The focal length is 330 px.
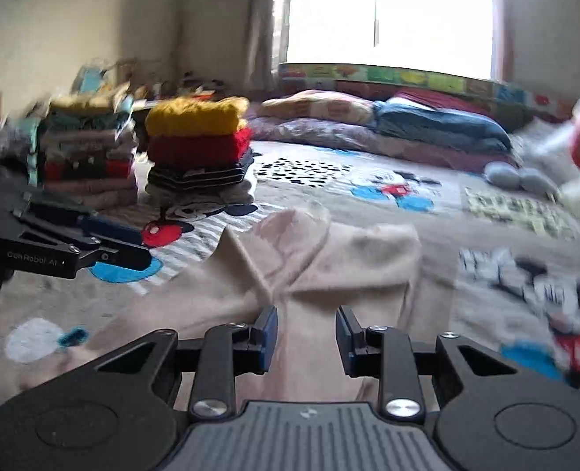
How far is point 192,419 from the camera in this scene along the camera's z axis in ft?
0.179

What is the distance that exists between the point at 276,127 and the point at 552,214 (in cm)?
116.4

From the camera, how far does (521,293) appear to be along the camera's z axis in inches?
12.96

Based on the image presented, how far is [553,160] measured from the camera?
0.854 m

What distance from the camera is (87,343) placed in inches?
9.47

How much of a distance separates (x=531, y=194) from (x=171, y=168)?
96.6 centimetres

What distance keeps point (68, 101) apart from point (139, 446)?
70.8 cm

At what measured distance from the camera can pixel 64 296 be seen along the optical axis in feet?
1.015

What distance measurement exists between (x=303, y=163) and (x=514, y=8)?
1437 mm

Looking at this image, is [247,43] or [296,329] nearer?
[296,329]

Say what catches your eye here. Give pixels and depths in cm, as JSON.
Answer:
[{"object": "grey cartoon-mouse blanket", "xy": [509, 238], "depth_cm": 48.1}]

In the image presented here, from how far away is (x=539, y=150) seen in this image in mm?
922

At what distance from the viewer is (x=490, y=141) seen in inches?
40.21

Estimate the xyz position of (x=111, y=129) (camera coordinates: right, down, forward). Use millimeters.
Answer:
(-360, -212, 565)

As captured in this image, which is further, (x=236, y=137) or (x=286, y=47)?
(x=286, y=47)

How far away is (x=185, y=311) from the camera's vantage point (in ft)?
0.909

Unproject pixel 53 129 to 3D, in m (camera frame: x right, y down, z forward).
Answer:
(-0.488, -0.215, 0.517)
